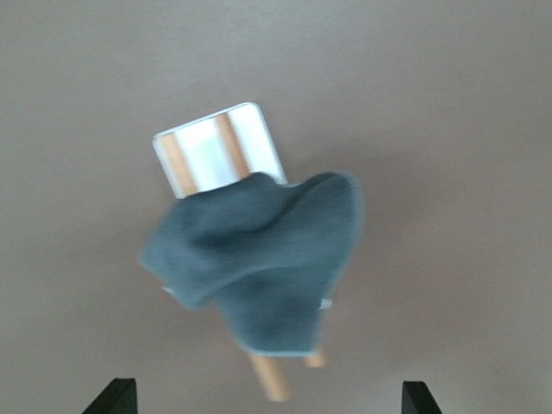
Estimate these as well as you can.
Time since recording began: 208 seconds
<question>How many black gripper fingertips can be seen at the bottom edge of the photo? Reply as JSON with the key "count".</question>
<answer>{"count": 2}</answer>
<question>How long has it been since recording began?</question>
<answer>It has been 208 seconds since recording began.</answer>
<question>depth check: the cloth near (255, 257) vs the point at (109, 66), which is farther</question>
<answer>The point at (109, 66)</answer>
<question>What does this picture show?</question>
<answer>A blurry view from above of a dark blue-grey cloth draped over a pale rectangular object and light brown stick-like pieces on a plain brownish-grey surface.</answer>
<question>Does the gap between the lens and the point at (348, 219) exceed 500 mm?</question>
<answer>No</answer>
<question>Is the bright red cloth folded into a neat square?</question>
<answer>No, it's blue-grey and loosely draped.</answer>
